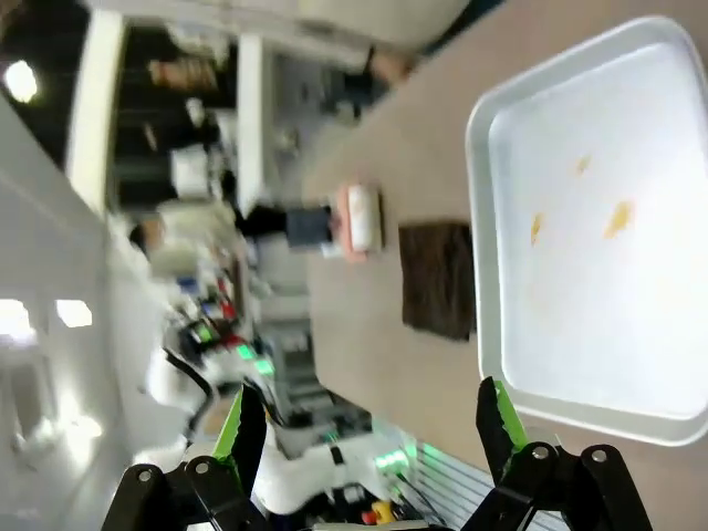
How much distance separates the camera from the roller located at column 360, row 217?
(1) 72.5 cm
(2) 219.4 cm
(3) 126.1 cm
(4) 381.6 cm
Answer:
(1) 72.5 cm
How much distance separates the camera from the tray located at column 487, row 278?
(1) 46.0 cm
(2) 20.4 cm
(3) 30.6 cm
Answer:
(1) 46.0 cm
How much distance separates the camera from the cloth located at column 437, row 278?
(1) 115.0 cm
(2) 56.4 cm
Answer:
(2) 56.4 cm
How much distance separates the camera from pixel column 512, row 113?
(1) 27.5 cm
(2) 41.5 cm
(3) 18.2 cm
Answer:
(2) 41.5 cm
How much distance separates the camera from pixel column 476, row 382?
(1) 91.5 cm
(2) 50.9 cm
Answer:
(2) 50.9 cm
How much distance separates the camera from pixel column 551, row 89?
(1) 129.2 cm
(2) 68.1 cm
(3) 18.9 cm
(4) 35.9 cm
Answer:
(4) 35.9 cm
